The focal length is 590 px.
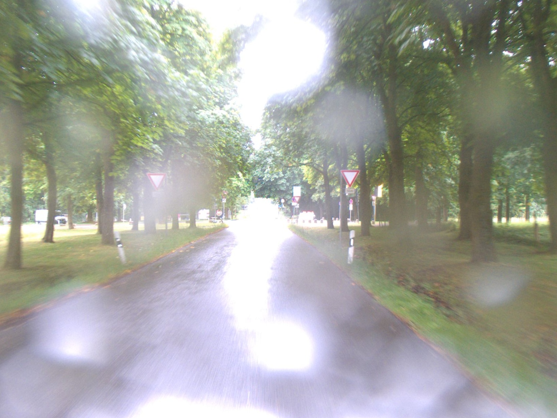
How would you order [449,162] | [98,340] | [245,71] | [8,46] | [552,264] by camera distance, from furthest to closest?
[449,162]
[245,71]
[552,264]
[8,46]
[98,340]

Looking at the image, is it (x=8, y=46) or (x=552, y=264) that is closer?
(x=8, y=46)

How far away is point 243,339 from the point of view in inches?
274

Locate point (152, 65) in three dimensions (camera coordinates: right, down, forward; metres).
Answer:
(-3.41, -3.72, 15.99)

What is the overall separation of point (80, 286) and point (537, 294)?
9112mm

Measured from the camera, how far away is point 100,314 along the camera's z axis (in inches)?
346

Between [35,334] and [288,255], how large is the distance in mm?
11945

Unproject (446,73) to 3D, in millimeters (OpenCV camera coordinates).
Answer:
(6772, -5195, 23693)

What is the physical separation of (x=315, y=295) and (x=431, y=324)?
289 cm

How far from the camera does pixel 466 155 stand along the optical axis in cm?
3016

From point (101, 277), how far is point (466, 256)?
11.6 meters

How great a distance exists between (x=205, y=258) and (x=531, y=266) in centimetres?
945

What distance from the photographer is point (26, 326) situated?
8454 mm

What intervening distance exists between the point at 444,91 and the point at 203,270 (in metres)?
12.3

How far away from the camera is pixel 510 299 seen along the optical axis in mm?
11062

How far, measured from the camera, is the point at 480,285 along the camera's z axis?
1291 cm

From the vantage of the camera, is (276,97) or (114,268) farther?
(276,97)

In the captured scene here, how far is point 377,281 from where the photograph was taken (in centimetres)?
1222

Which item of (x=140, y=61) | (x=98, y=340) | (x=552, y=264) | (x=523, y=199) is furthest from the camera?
(x=523, y=199)

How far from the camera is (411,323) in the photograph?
340 inches

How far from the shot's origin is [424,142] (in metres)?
39.5

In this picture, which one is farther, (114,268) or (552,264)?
(552,264)

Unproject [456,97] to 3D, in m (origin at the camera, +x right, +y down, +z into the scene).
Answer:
(7.12, -4.24, 23.50)
